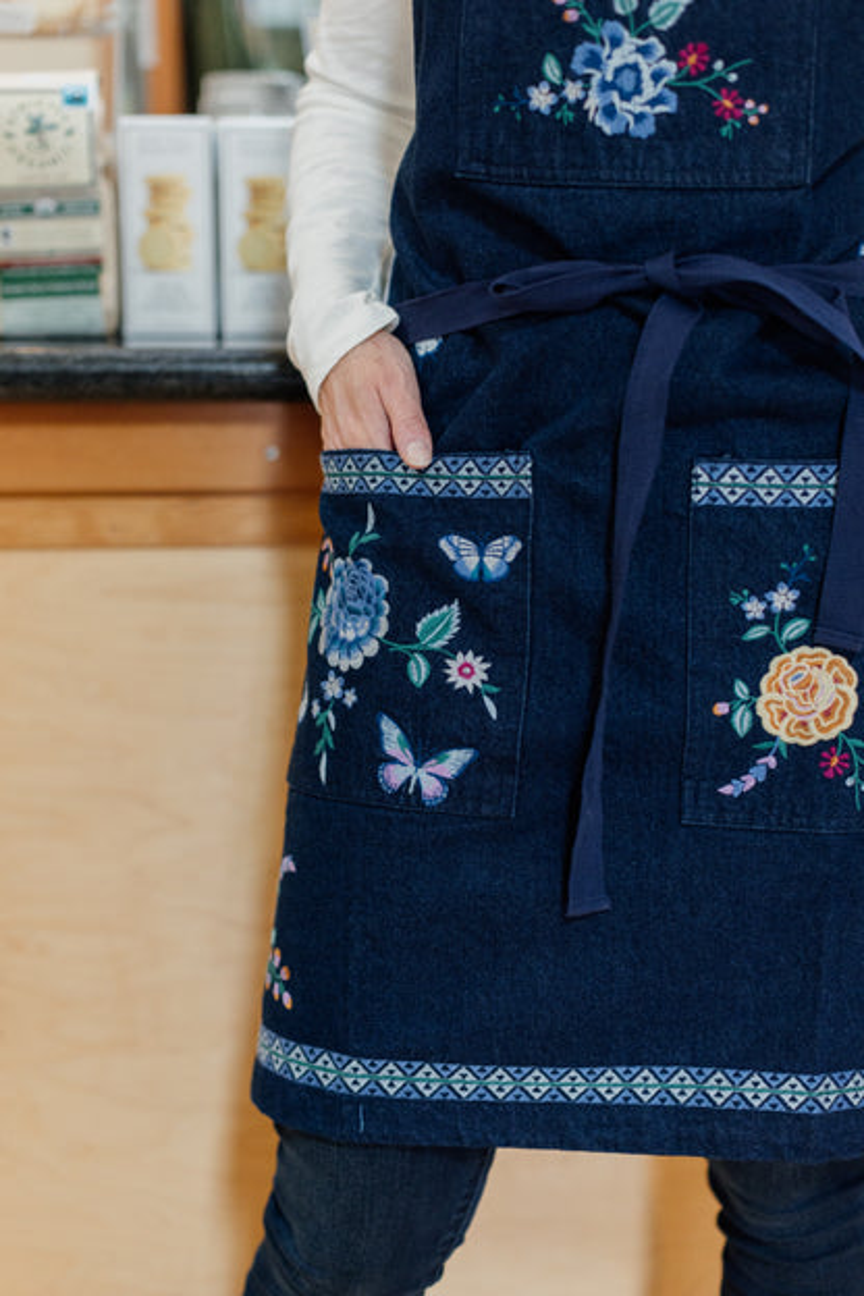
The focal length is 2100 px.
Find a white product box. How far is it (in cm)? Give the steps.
Pixel: (167, 231)
Endpoints: (165, 117), (171, 345)
Size in pixels = sqrt((171 - 165)^2 + (345 - 117)^2) = 228 px
True size: about 18.2 cm
Depth = focal length * true size / size in pixels = 2100 * 18.2 / 228 = 167.6 cm
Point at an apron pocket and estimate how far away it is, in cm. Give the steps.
Pixel: (418, 634)
Endpoints: (406, 808), (439, 455)
Size in pixels = sqrt((439 - 406)^2 + (808 - 455)^2) = 355 px
True size: about 22.4 cm
Depth = focal length * true size / size in pixels = 2100 * 22.4 / 355 = 132.5 cm
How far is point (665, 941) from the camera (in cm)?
133.4
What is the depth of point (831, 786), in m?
1.31
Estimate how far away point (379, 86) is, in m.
1.45
